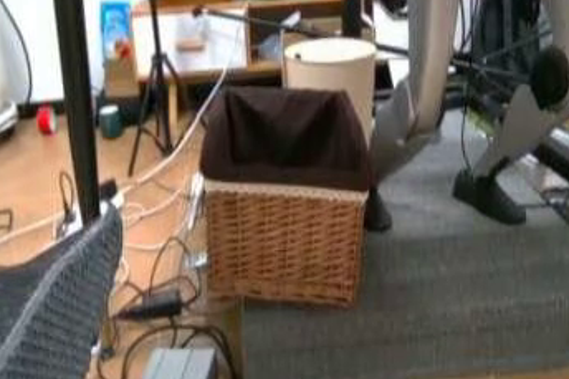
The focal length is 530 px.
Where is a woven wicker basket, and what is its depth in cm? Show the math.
Location: (285, 242)
Edges: (209, 237), (359, 249)
Span in the image = √((359 - 209)² + (249 - 237)²) = 150 px
Actual span ≈ 28.6 cm
Depth = focal length · actual span / span in the image = 530 · 28.6 / 150 = 101.1 cm
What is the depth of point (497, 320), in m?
1.030
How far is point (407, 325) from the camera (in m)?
1.023
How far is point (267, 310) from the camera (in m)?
1.055
